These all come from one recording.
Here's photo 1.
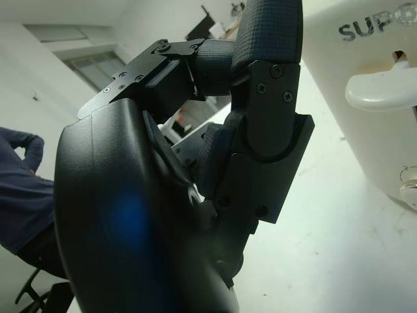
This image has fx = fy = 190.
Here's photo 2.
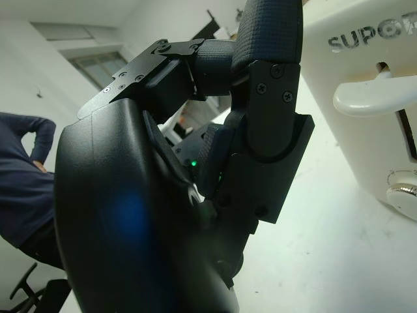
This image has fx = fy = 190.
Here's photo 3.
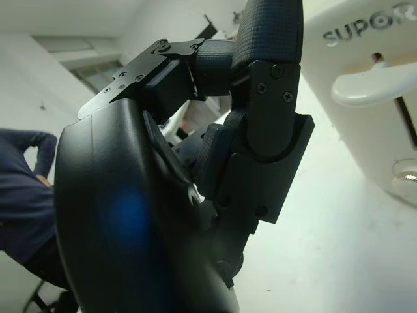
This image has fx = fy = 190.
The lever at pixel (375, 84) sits 7.4 centimetres from the camera.
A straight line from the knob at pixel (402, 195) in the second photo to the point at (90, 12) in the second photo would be 358.7 centimetres long.
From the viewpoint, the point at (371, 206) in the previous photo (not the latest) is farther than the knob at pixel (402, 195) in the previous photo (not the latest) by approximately 4.9 centimetres.
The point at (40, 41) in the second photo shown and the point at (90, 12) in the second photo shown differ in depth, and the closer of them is the point at (40, 41) in the second photo shown.
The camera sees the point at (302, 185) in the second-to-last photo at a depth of 21.4 centimetres.
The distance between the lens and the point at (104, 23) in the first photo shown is 312.3 centimetres.
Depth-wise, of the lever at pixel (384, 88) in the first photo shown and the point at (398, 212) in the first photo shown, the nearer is the lever at pixel (384, 88) in the first photo shown.
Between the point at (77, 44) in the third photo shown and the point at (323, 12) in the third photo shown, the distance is 348.2 centimetres.
